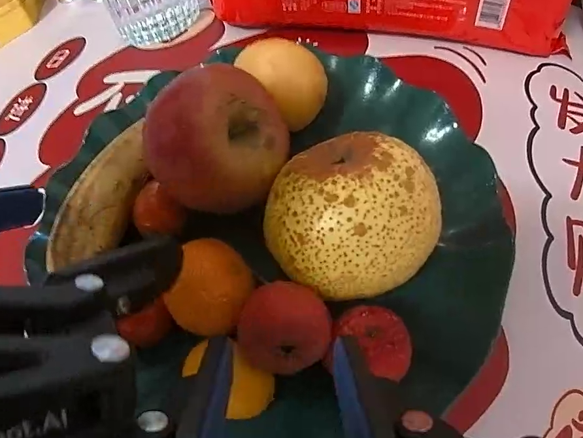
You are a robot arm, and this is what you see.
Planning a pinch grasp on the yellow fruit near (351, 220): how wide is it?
65 millimeters
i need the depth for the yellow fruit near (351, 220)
128 millimeters
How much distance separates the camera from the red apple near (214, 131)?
144 millimeters
